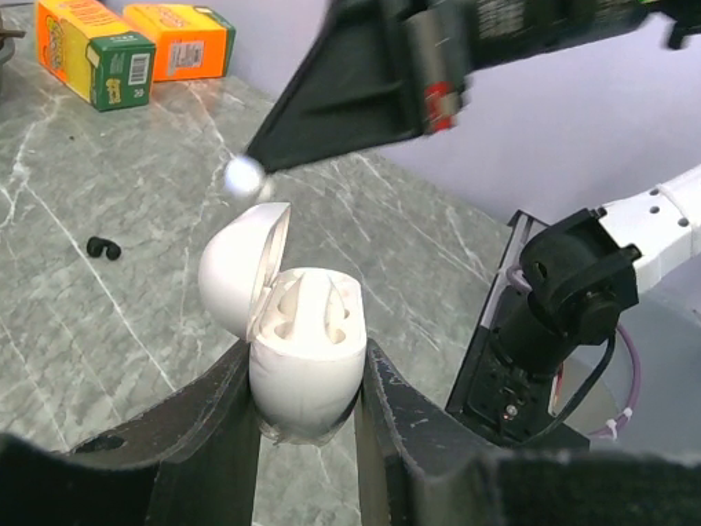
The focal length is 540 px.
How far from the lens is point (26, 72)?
23.51 inches

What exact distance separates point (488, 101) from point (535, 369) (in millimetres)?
367

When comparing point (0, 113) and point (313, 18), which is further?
point (313, 18)

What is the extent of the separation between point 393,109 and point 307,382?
0.584 feet

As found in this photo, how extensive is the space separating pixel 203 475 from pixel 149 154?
1.791ft

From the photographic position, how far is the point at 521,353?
0.486 m

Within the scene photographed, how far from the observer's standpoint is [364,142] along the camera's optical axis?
25.4 cm

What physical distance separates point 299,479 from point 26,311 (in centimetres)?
22.7

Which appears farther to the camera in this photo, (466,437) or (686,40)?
(686,40)

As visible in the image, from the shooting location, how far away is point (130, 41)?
0.574 metres

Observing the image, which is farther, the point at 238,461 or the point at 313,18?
the point at 313,18

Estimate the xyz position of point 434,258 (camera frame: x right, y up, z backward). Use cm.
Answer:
(9.3, 0.5, -60.3)

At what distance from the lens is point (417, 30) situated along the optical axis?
22.6cm

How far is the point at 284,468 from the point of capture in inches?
14.00

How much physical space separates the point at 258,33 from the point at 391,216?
1.160ft

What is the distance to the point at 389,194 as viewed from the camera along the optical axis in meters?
0.673

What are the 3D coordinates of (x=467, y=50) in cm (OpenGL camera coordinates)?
(5.2, 9.5, -24.6)

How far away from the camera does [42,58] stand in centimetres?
61.5

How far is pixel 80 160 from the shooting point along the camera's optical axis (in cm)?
51.8

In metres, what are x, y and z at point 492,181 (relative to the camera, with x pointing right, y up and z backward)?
(0.194, 0.112, -0.750)

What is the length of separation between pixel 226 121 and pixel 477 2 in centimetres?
48.5

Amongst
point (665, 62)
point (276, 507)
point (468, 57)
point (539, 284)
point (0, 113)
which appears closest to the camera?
point (468, 57)

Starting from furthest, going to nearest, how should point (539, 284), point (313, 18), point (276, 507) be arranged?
1. point (313, 18)
2. point (539, 284)
3. point (276, 507)
